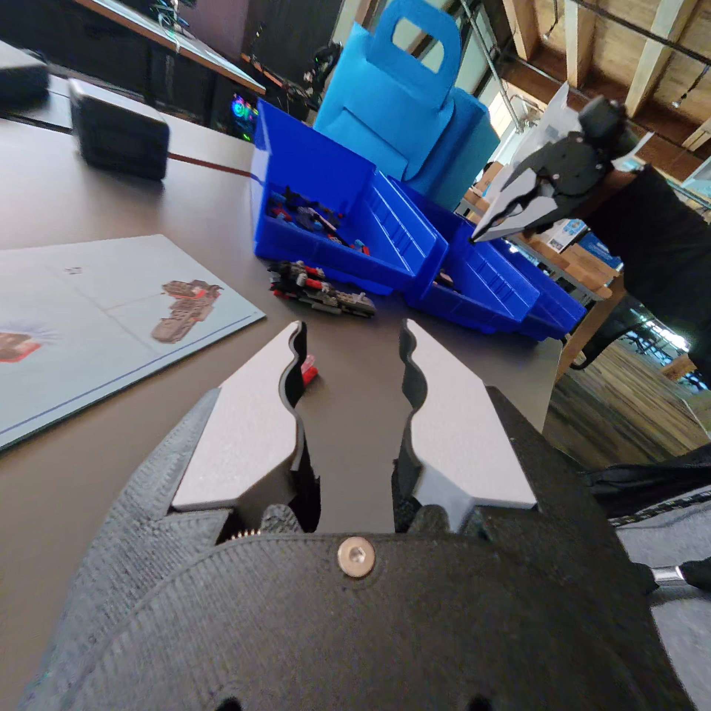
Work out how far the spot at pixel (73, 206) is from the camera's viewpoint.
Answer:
249 millimeters
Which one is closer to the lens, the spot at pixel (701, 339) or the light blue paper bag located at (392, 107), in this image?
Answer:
the spot at pixel (701, 339)
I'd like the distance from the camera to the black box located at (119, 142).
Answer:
298 millimeters
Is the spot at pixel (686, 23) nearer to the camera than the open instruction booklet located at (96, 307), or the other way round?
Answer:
the open instruction booklet located at (96, 307)
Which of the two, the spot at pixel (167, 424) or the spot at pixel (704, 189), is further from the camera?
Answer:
the spot at pixel (704, 189)
